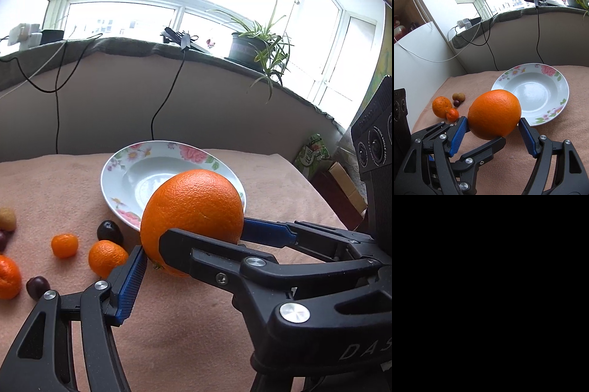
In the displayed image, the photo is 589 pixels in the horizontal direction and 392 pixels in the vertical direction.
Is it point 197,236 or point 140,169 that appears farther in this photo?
point 140,169

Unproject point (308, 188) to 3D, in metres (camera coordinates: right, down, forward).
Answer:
(0.265, -0.020, 0.380)

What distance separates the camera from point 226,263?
0.063 m

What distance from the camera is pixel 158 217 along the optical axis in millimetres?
97

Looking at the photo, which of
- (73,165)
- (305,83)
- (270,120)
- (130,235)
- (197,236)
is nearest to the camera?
(197,236)

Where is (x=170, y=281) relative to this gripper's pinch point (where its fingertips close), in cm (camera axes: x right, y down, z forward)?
(-1.9, 4.1, 2.8)

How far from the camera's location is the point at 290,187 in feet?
1.157

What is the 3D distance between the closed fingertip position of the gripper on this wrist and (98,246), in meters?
0.074

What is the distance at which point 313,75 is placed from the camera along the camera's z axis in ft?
4.339

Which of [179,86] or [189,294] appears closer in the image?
[189,294]

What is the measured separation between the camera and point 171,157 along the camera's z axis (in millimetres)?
272

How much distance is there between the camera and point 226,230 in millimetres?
98

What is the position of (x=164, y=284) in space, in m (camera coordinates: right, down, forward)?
(-0.028, 0.080, 0.154)

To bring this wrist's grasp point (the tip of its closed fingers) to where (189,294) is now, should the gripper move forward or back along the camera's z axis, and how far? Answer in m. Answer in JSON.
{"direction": "forward", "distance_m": 0.022}

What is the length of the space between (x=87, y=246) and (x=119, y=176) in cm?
9.2

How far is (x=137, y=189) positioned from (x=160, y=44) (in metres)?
0.316

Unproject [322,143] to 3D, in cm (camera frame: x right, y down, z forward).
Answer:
(57.3, -24.1, 67.4)

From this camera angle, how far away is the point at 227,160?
1.156 feet

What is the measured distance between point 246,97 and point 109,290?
1.789 ft

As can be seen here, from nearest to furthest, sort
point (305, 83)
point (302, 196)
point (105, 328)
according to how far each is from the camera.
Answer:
point (105, 328), point (302, 196), point (305, 83)

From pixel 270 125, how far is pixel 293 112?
126 millimetres

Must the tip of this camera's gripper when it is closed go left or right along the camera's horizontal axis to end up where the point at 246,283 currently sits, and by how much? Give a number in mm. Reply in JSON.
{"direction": "right", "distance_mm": 20}

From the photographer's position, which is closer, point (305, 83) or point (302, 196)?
point (302, 196)

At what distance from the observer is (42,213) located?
15.9 centimetres

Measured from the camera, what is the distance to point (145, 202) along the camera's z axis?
21.3 cm

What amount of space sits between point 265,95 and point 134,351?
63.1 centimetres

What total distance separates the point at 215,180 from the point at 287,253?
0.176 meters
